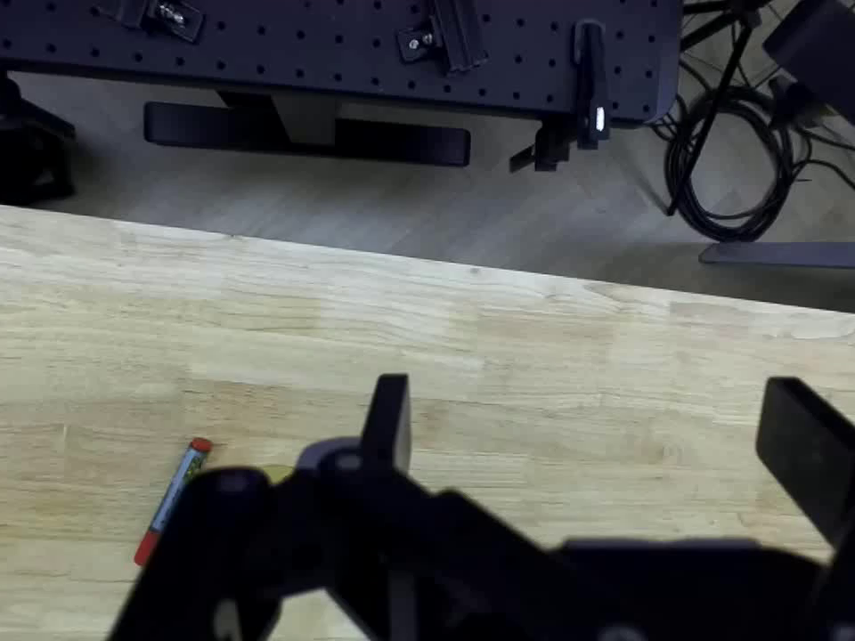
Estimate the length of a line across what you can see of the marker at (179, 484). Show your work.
True span ≈ 13.6 cm
Opposite edges: (137, 564), (204, 439)
Apparent span = √((204 - 137)² + (564 - 439)²) = 142 px
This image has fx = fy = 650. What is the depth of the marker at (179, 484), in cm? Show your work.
Depth = focal length × true span / apparent span = 650 × 13.6 / 142 = 62.3 cm
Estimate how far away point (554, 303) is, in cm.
67.4
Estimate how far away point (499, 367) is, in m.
0.669
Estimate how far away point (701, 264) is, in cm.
157.0
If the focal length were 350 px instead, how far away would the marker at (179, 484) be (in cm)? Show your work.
Depth = focal length × true span / apparent span = 350 × 13.6 / 142 = 33.5 cm
